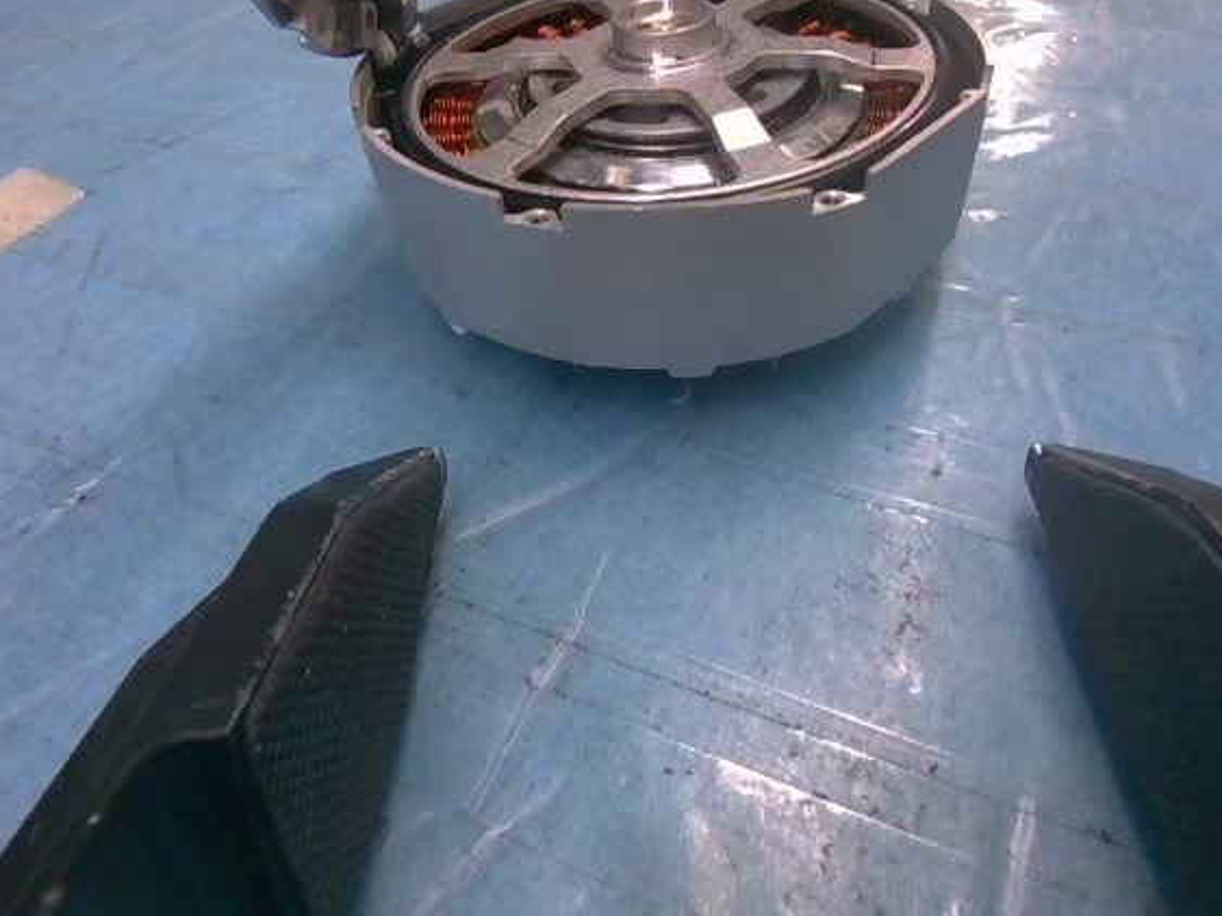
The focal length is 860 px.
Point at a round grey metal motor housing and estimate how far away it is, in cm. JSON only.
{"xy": [682, 281], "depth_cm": 10.1}
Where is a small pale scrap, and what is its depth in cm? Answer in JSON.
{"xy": [27, 198], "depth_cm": 17.5}
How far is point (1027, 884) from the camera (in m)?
0.077
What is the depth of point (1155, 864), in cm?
7.8
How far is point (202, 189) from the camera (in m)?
0.173
